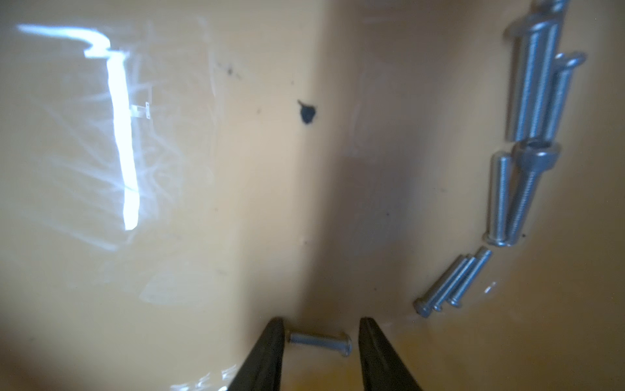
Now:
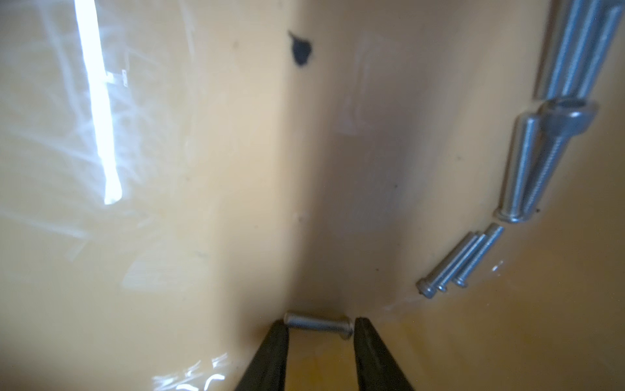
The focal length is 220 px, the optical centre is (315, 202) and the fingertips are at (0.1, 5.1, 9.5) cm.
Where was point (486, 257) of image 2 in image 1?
[478, 279]
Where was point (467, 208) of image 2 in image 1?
[456, 233]
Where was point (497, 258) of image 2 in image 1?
[489, 280]
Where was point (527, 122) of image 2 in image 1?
[501, 159]
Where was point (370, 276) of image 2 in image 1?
[368, 297]
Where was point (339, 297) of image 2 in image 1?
[340, 315]
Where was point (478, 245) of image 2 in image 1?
[469, 267]
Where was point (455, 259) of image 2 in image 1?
[448, 280]
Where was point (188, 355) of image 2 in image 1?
[201, 367]
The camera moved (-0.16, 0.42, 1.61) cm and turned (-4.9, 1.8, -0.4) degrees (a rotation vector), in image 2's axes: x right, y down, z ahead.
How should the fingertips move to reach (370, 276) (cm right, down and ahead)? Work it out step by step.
Same point in image 1: (368, 297)
Lens distortion: small
With the camera's turn undone = (368, 297) rotated by (4.9, -1.8, 0.4) degrees = (359, 275)
Disparity in x = 359 - 370 = -11 px
Pixels from centre = 359 - 315 = 44 px
Depth = (focal length · move right - pixels from centre · move ahead) / disparity = (220 · (-0.16) - 44 · 1.61) / (-11) = (-35.2 - 70.84) / (-11) = -106.04 / (-11) = 9.6 cm
Right of the camera ≈ 2.4 cm
Down from the camera ≈ 3.0 cm
From the fingertips = (right, down, depth) - fingertips = (2.4, 3.0, 9.6) - (0.1, 5.1, 9.5) = (2.3, -2.1, 0.1) cm
Would the fingertips close on that exact spot? maybe
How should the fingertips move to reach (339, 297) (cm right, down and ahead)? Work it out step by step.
Same point in image 1: (340, 315)
Lens distortion: small
With the camera's turn undone = (340, 315) rotated by (4.9, -1.8, 0.4) degrees = (331, 292)
Disparity in x = 331 - 339 = -8 px, too small to triangulate
Depth by eye ≈ 9.2 cm
Right of the camera ≈ 1.0 cm
Down from the camera ≈ 3.7 cm
From the fingertips = (right, down, depth) - fingertips = (1.0, 3.7, 9.2) - (0.1, 5.1, 9.5) = (0.9, -1.4, -0.3) cm
Would the fingertips close on that exact spot? maybe
